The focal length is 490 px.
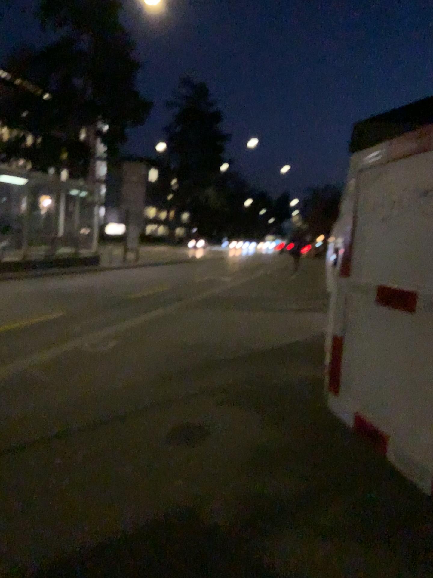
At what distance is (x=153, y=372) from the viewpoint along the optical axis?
4824 mm

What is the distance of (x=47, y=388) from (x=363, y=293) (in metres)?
2.72

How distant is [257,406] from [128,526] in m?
1.95

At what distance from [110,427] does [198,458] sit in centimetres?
75

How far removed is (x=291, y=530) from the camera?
2309mm

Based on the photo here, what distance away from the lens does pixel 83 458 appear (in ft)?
9.57

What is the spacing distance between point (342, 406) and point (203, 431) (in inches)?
46.9

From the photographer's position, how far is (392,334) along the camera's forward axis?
317 centimetres

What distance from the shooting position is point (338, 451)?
3242 mm

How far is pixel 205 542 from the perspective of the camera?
219 cm

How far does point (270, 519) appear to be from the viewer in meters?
2.40

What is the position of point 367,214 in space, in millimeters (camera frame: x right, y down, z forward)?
(1133, -508, 3617)

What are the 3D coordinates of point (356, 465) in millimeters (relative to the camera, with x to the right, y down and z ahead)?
(886, 1148, 3055)

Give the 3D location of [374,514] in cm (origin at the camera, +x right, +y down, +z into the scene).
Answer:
(82, 120, 251)

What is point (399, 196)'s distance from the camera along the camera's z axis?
3.21m

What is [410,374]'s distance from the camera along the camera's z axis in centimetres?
294

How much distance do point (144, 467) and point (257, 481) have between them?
66 cm
